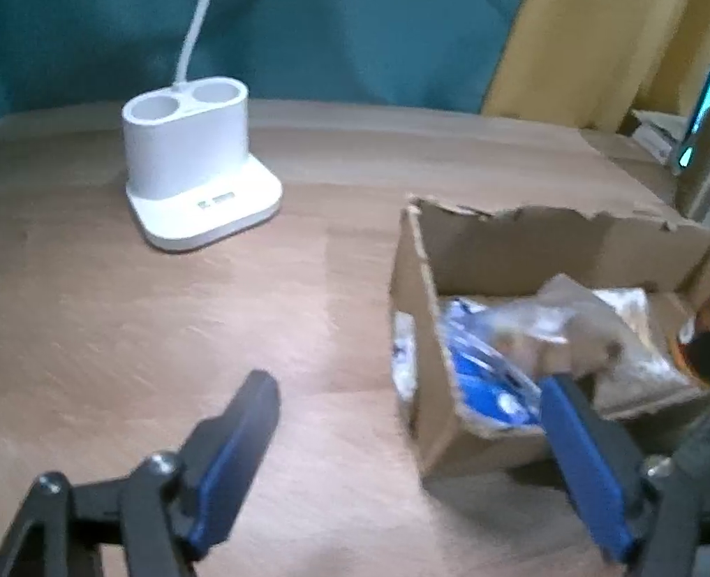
### distance camera the bare wooden table seen at <94, 321>
I need it in cm.
21.2

### What's the z-distance of the point at <470, 114> from the camera in cm?
46.8

### Which is closer to the camera if you compare the point at <684, 515> and the point at <108, 424>?
point at <684, 515>

### How much distance separates the camera from the cardboard box seen at <431, 376> in cm?
16.1

### Distance of the cardboard box seen at <431, 376> relative to the bare wooden table seen at <94, 321> in cm?
18.7

### How far from the camera would you say the point at <412, 451> is in cm?
18.8

